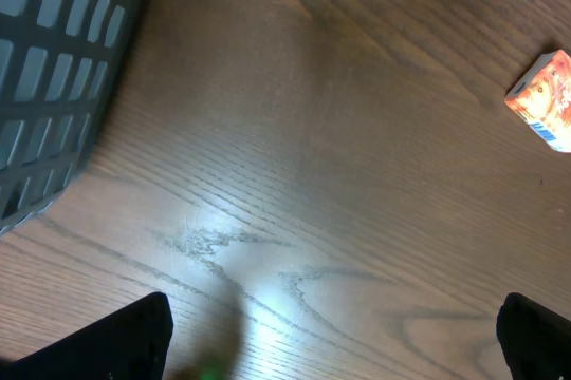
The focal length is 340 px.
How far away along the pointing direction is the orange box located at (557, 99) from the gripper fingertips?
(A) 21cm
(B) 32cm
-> A
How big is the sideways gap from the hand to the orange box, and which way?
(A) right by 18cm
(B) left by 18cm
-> A
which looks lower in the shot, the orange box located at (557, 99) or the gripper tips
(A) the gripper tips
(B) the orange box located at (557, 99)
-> A
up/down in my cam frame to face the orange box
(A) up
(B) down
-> A
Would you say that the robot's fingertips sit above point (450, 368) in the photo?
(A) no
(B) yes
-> B
